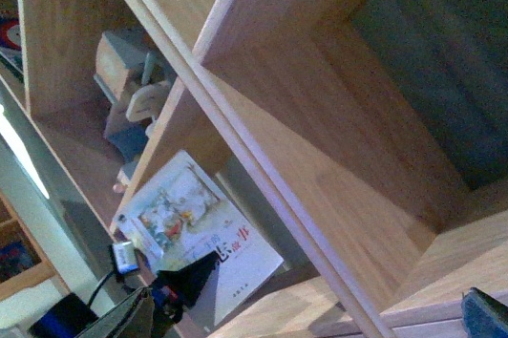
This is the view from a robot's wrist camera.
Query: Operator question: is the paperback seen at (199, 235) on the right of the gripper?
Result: no
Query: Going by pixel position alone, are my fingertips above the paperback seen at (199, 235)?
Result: no
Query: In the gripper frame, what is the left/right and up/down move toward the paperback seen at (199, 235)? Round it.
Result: 11 cm to the left, 20 cm down
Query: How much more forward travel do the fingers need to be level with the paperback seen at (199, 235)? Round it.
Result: about 34 cm
